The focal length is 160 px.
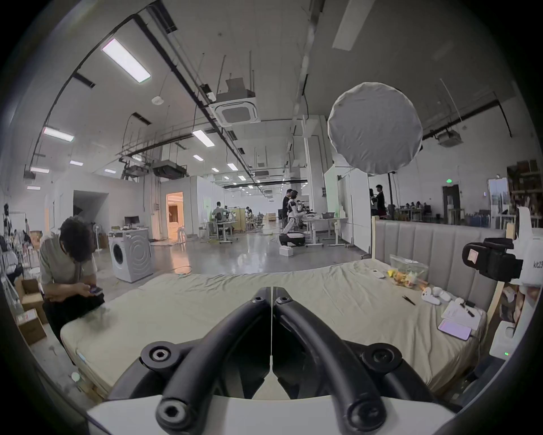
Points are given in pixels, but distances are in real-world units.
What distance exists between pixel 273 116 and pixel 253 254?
5.746 meters

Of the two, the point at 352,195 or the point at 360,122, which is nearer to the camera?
the point at 360,122

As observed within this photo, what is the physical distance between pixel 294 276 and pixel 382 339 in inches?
31.14

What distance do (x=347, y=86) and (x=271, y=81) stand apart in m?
2.560

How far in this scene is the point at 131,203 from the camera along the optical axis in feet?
17.888

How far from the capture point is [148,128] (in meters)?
5.010

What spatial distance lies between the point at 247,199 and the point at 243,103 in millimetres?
5015

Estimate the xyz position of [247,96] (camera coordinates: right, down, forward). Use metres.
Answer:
(-0.507, -2.493, 2.671)

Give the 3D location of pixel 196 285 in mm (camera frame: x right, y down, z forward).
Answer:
(-548, 489, 1029)

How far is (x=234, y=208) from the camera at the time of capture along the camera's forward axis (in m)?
7.203

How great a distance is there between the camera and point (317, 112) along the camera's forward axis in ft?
18.391

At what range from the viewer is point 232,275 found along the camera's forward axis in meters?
1.218

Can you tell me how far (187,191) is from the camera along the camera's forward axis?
267.34 inches

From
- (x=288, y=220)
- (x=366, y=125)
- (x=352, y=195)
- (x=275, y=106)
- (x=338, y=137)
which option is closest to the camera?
(x=366, y=125)

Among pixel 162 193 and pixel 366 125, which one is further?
pixel 162 193

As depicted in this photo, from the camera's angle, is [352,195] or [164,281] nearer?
[164,281]

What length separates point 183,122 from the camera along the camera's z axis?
17.490 ft

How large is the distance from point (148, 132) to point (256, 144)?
5.479 metres

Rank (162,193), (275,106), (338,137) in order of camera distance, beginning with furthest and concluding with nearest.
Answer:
(162,193), (275,106), (338,137)

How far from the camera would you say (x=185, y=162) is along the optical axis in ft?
23.420

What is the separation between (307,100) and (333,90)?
3.687 feet

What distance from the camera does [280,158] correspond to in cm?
810.7

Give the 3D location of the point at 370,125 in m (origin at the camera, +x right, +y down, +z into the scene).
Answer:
(0.804, -0.751, 1.008)
